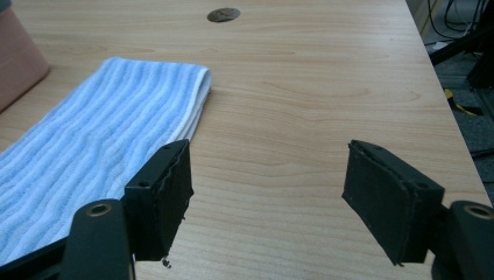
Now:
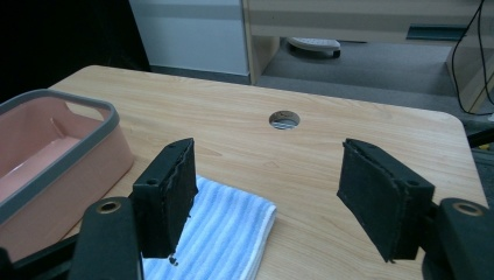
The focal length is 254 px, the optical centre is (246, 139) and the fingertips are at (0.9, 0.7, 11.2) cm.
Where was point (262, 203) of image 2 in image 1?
[194, 67]
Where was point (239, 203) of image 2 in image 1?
[168, 74]
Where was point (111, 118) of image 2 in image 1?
out of view
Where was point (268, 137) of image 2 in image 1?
[206, 30]
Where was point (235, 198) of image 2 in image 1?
[164, 70]
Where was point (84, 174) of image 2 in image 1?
out of view
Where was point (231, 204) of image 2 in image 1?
[160, 78]
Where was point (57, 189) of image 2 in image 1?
out of view
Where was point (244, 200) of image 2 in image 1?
[173, 69]
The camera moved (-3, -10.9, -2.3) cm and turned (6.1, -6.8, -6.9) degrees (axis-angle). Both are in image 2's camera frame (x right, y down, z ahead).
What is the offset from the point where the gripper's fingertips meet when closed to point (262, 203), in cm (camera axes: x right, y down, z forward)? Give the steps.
Match in image 1: (194, 67)
Lens distortion: small
With the camera's turn undone = (194, 67) rotated by (-6.1, 6.8, 6.9) degrees = (233, 93)
Disparity in y = 93 - 203 = -110 px
Pixels from centre = 93 - 139 = -46 px
Depth = (focal length * move down - pixels from centre * move ahead) / disparity = (254 * (-10.9) - (-46) * (-2.3)) / (-110) = (-2768.6 - 105.8) / (-110) = -2874.4 / (-110) = 26.1 cm
Right of the camera = (x - centre x) * depth / focal length = (262 - 246) * 26.1 / 254 = 1.6 cm
Down from the camera = (y - centre y) * depth / focal length = (203 - 139) * 26.1 / 254 = 6.6 cm
From the fingertips = (right, down, depth) - fingertips = (1.6, 6.6, 26.1) - (0.9, 0.7, 11.2) = (0.7, 5.9, 14.9) cm
Would the fingertips close on that exact spot? no
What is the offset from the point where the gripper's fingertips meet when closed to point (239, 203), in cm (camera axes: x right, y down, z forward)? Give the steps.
Match in image 1: (168, 74)
Lens distortion: small
With the camera's turn undone = (168, 74) rotated by (-6.1, 6.8, 6.9) degrees = (208, 97)
Disparity in y = 97 - 203 = -106 px
Pixels from centre = 97 - 139 = -42 px
Depth = (focal length * move down - pixels from centre * move ahead) / disparity = (254 * (-10.9) - (-42) * (-2.3)) / (-106) = (-2768.6 - 96.6) / (-106) = -2865.2 / (-106) = 27.0 cm
Right of the camera = (x - centre x) * depth / focal length = (239 - 246) * 27.0 / 254 = -0.7 cm
Down from the camera = (y - centre y) * depth / focal length = (203 - 139) * 27.0 / 254 = 6.8 cm
From the fingertips = (right, down, depth) - fingertips = (-0.7, 6.8, 27.0) - (0.9, 0.7, 11.2) = (-1.6, 6.1, 15.8) cm
Would the fingertips close on that exact spot? no
